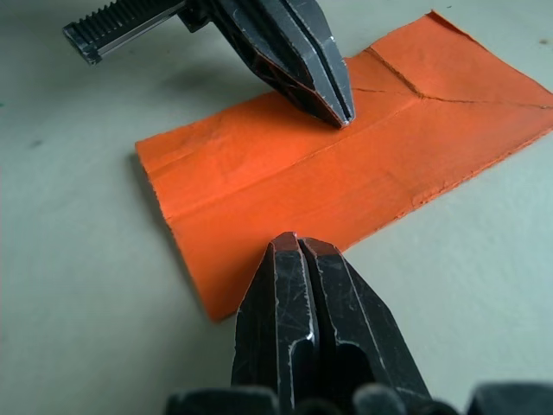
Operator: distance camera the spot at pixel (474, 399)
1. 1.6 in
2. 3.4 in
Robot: 1.
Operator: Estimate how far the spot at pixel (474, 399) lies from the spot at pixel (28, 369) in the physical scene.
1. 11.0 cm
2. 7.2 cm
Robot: 1.
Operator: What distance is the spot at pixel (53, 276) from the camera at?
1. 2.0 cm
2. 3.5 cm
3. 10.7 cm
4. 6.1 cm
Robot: 3.
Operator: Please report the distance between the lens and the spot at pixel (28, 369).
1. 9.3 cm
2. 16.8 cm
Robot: 1.
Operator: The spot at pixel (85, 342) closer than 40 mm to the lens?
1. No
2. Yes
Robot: 1.
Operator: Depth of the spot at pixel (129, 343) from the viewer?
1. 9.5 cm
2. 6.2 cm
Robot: 1.
